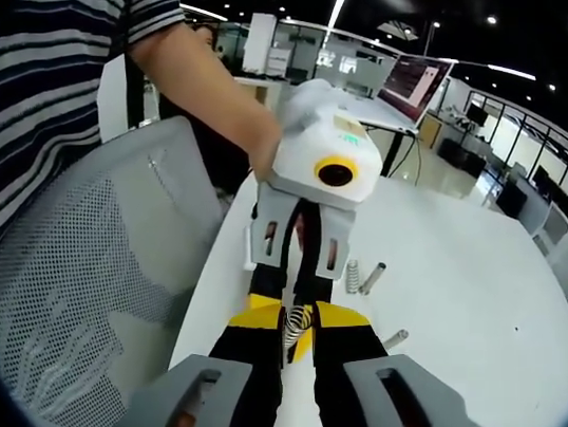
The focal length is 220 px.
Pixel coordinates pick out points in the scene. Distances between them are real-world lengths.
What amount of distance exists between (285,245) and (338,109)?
105mm

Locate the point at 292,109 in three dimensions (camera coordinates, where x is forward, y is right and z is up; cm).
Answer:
(14.6, 0.6, 7.3)

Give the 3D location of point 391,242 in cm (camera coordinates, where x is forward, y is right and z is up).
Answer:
(37.5, 19.6, -5.4)

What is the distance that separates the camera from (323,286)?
0.519ft

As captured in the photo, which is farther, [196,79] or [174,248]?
[174,248]

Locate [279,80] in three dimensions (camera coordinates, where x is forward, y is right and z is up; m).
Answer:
(1.914, -0.055, 1.292)

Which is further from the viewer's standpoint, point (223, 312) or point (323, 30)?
point (323, 30)

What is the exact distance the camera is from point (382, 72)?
4012 millimetres

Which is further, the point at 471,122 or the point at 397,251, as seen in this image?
the point at 471,122

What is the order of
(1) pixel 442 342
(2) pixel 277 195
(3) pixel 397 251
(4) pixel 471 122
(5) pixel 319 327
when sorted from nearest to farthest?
(5) pixel 319 327
(2) pixel 277 195
(1) pixel 442 342
(3) pixel 397 251
(4) pixel 471 122

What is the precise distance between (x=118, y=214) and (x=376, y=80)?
5432 millimetres

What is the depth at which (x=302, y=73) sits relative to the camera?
14.621 feet

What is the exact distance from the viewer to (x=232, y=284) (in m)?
0.263

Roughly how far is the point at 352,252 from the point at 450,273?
0.214m

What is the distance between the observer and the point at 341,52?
402.7 centimetres

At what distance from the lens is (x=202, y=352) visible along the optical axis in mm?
188

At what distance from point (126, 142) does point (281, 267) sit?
0.665 ft

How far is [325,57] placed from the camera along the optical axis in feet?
13.670

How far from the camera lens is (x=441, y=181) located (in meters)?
2.840

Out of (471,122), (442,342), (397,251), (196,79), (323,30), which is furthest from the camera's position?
(323,30)

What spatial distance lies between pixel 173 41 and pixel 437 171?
13.188 ft

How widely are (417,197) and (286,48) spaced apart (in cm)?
526.1

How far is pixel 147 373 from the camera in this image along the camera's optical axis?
16.8 centimetres
